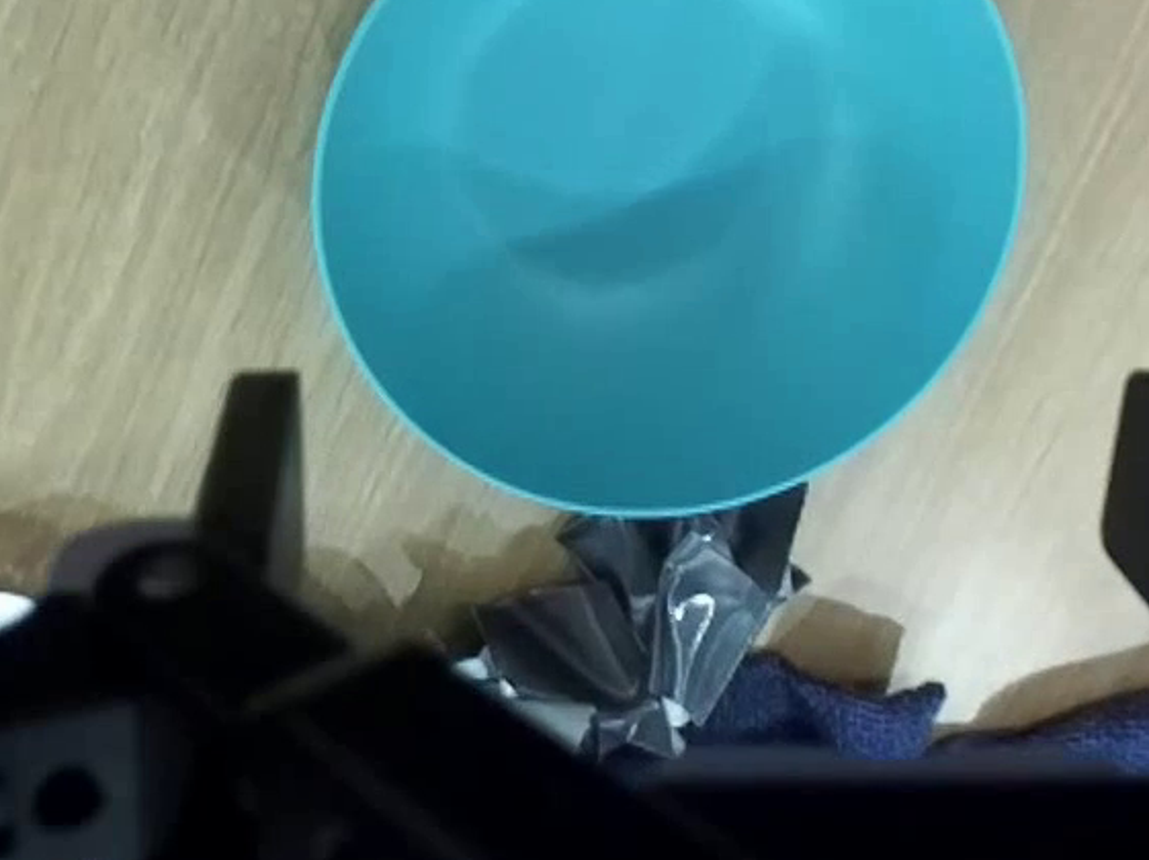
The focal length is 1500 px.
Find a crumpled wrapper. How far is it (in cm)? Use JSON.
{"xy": [654, 621], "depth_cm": 45.3}
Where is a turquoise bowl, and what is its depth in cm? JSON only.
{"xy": [672, 170], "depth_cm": 43.4}
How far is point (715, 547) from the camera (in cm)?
43.3
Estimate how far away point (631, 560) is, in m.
0.455
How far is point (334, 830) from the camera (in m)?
0.090
